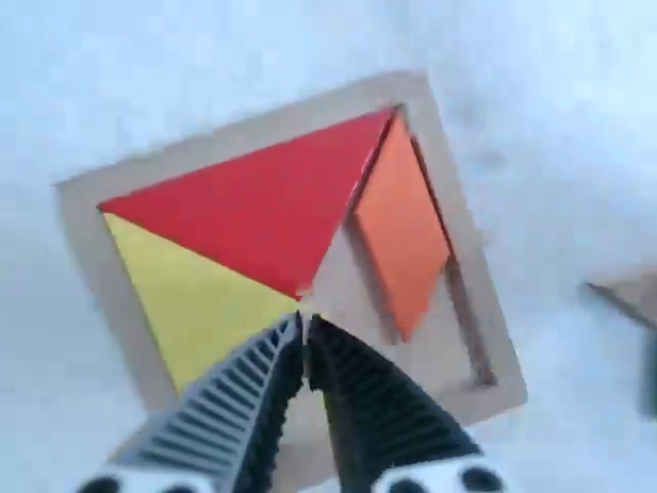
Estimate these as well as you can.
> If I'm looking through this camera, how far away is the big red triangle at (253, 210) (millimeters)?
Approx. 148 millimeters
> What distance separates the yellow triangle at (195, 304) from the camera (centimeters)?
Approx. 14.9 centimeters
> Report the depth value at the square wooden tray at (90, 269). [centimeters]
Approx. 14.8 centimeters
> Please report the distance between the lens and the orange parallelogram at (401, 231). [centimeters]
Approx. 15.5 centimeters
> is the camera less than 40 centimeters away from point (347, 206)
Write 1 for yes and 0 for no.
1
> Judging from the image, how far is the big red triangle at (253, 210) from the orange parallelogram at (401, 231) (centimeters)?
Approx. 5.0 centimeters
